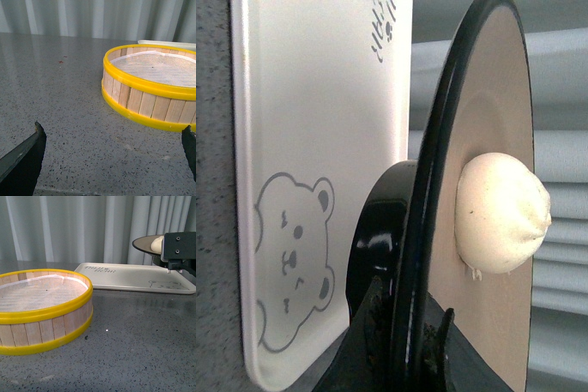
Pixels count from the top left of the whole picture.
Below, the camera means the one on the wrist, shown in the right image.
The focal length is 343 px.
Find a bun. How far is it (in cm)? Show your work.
Location: (504, 215)
Endpoints: (502, 153), (502, 273)
Size in the image = 273 − 153 = 120 px
Real size ≈ 5.3 cm
Depth = focal length × real size / size in the image = 343 × 5.3 / 120 = 15.1 cm
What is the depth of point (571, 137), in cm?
36.0
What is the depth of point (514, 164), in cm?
14.7
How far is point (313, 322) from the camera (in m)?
0.243
